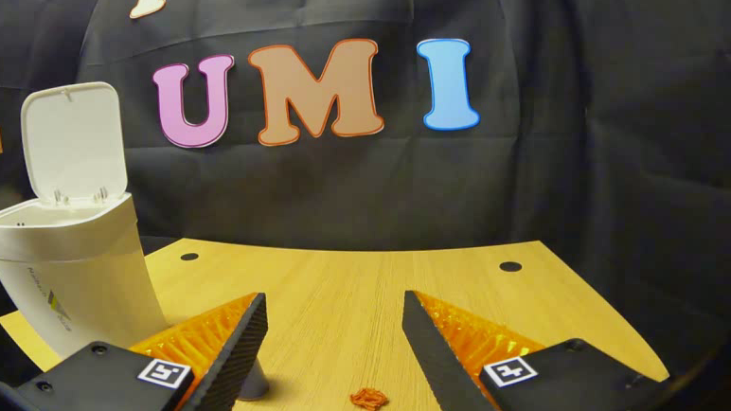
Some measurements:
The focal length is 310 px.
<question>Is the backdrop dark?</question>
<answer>Yes, it's black</answer>
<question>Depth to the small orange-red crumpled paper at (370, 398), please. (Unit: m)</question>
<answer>Around 0.317 metres.</answer>
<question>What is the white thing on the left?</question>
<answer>A small trash bin</answer>
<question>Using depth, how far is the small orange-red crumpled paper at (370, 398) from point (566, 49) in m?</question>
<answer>Around 1.194 metres.</answer>
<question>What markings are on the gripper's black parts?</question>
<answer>Each one has a square black-and-white tag on it.</answer>
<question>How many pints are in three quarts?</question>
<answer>There are six pints in three quarts.</answer>
